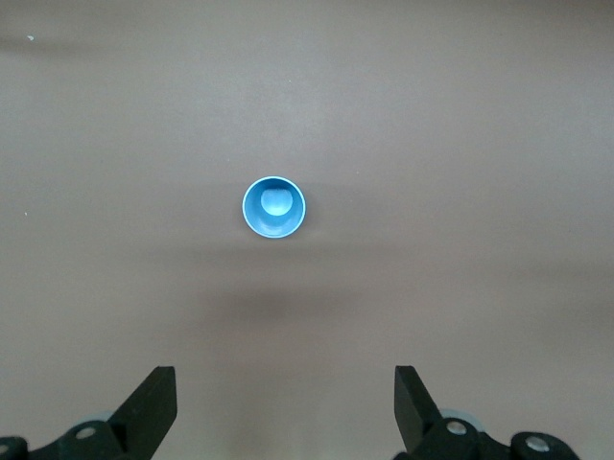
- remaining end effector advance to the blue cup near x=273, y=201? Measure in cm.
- 40.2 cm
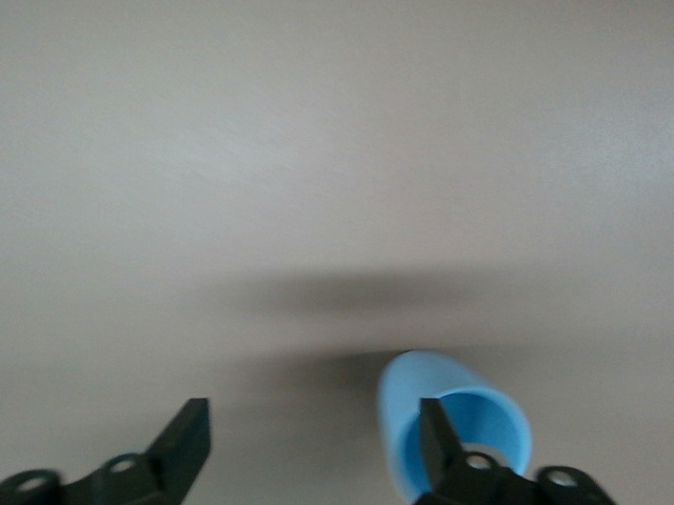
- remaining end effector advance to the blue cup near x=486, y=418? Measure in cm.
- 9.5 cm
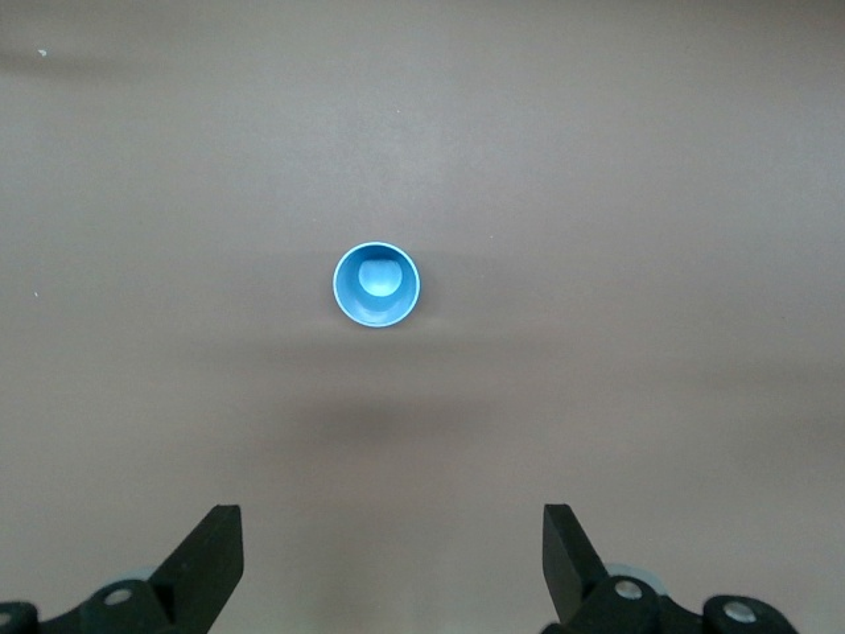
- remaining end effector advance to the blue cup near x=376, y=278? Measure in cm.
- 40.5 cm
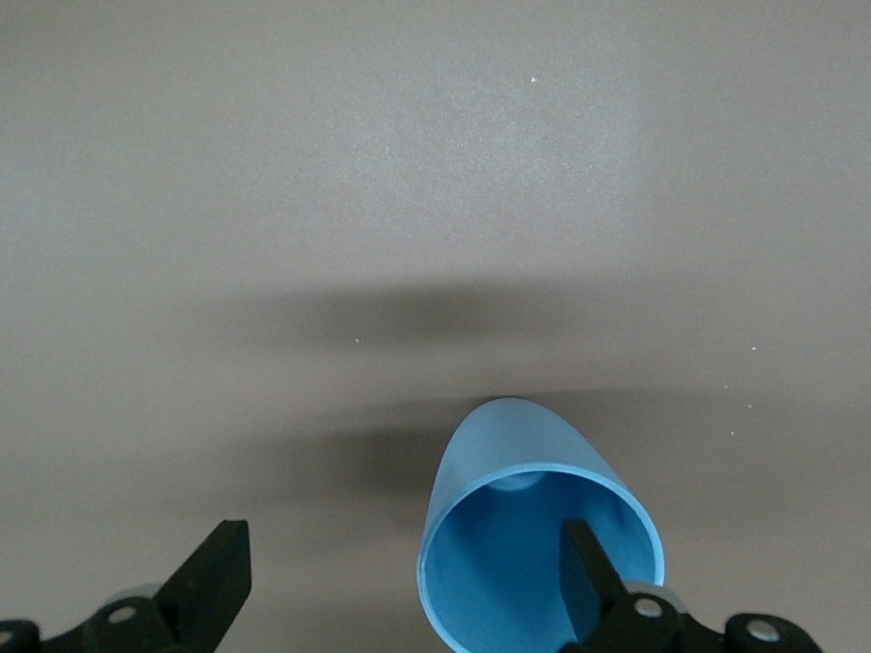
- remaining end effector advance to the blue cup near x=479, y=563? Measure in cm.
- 5.8 cm
